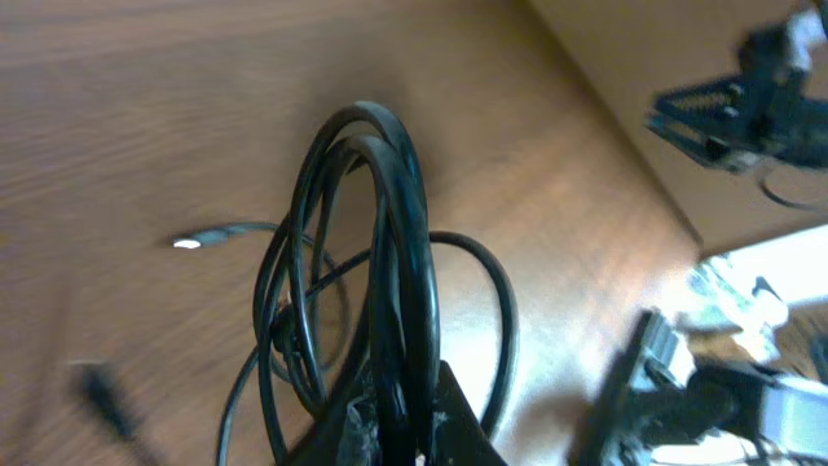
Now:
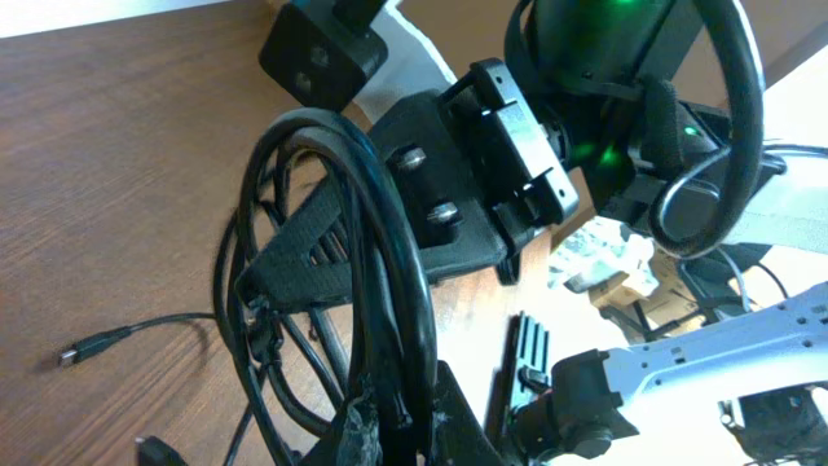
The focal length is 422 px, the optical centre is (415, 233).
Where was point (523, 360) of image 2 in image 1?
[650, 351]
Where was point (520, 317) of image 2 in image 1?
[653, 313]
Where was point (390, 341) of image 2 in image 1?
on the gripper
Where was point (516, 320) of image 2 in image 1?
[648, 315]
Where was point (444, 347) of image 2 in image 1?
[578, 311]
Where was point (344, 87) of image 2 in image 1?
moved
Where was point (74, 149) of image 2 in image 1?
[328, 34]
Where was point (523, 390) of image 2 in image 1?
[645, 377]
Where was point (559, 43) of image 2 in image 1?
moved
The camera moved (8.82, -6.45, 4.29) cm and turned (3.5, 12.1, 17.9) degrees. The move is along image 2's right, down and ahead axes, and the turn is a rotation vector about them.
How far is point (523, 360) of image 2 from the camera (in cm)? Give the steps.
Match in image 1: (650, 351)
Lens distortion: small
With the camera's turn undone = (650, 351) rotated by (-3.5, -12.1, -17.9) degrees = (573, 307)
Disparity in y = 307 - 360 = -53 px
Pixels from centre = 307 - 233 = 74 px
Depth = (focal length × move down - pixels from centre × move ahead) / disparity = (422 × (-6.45) - 74 × 4.29) / (-53) = (-2721.9 - 317.46) / (-53) = -3039.36 / (-53) = 57.3 cm
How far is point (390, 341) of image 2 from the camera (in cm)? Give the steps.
Match in image 1: it moves with the camera, so can't triangulate
Depth by eye ≈ 8.4 cm
